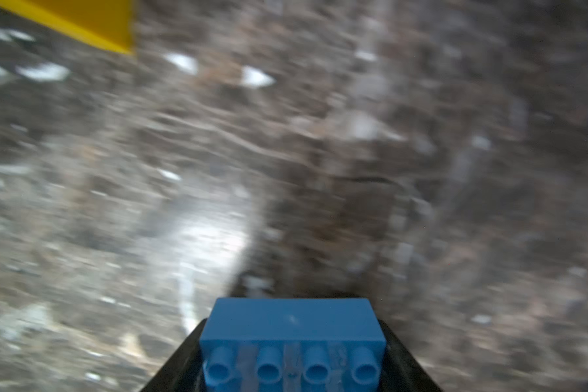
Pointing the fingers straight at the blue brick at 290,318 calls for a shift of 0.0 centimeters to the left and 1.6 centimeters up.
